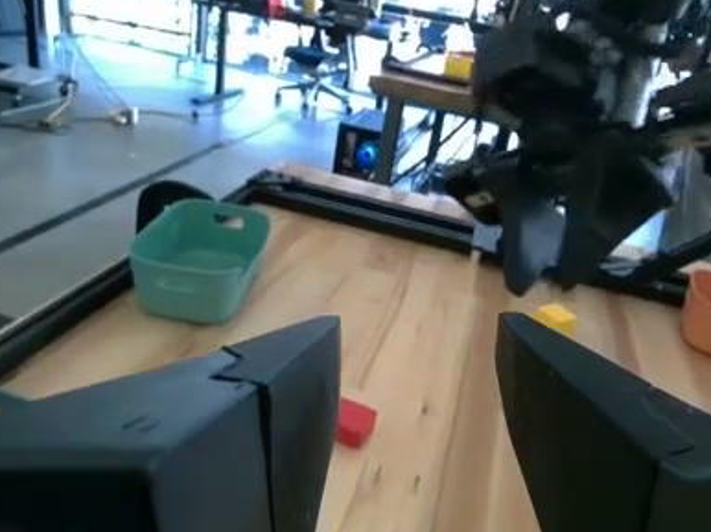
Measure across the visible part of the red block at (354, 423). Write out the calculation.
Real size ≈ 3.2 cm
Opposite edges: (349, 446), (360, 403)
Apparent size = sqrt((360 - 349)^2 + (446 - 403)^2) = 44 px
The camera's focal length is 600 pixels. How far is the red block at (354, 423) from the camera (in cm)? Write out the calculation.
Depth = focal length * real size / apparent size = 600 * 3.2 / 44 = 43.6 cm
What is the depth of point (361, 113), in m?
3.072
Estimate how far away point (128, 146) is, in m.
3.491
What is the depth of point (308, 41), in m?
4.798
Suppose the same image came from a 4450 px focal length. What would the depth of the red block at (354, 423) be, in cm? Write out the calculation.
Depth = focal length * real size / apparent size = 4450 * 3.2 / 44 = 323.6 cm
